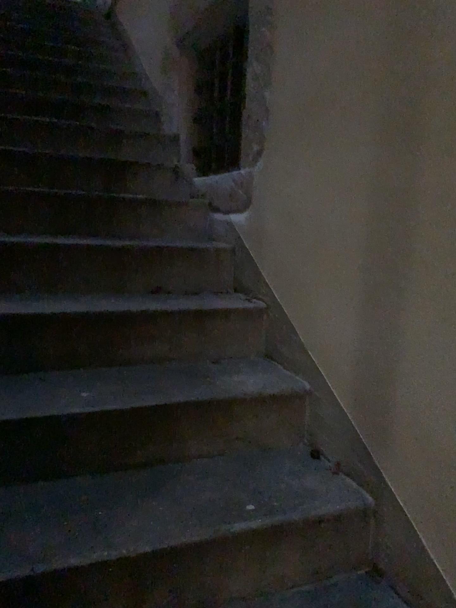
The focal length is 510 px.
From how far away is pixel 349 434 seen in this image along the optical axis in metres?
1.35

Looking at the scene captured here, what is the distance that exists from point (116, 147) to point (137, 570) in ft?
6.81

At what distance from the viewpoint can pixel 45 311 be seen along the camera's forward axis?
1.50 m

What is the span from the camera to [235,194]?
81.3 inches

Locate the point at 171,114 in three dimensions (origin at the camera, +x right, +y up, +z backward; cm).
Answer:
(-33, 109, -300)

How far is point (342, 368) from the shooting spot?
1369 millimetres

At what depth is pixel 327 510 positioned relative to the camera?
1.19 meters

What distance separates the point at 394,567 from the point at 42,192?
181 cm

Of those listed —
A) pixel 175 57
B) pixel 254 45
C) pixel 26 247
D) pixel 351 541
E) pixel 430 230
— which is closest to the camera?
pixel 430 230

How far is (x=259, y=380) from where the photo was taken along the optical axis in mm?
1523

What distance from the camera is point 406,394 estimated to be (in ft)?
3.66

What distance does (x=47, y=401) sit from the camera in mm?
1277

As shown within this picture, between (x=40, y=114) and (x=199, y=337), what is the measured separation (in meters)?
1.77

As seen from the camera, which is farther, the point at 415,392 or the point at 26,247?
the point at 26,247

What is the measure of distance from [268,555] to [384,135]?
3.25 ft

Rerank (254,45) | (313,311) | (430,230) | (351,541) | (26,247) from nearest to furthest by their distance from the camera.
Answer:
(430,230), (351,541), (313,311), (26,247), (254,45)

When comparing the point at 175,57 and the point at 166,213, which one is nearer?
the point at 166,213

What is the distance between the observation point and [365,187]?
4.06ft

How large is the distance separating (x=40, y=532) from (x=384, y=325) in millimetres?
874

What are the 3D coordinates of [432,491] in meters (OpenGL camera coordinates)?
(0.42, -0.40, -1.04)

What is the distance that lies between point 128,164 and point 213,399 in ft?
4.91

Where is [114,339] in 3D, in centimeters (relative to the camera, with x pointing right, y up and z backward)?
(-35, -13, -158)

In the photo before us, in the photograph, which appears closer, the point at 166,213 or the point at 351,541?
the point at 351,541
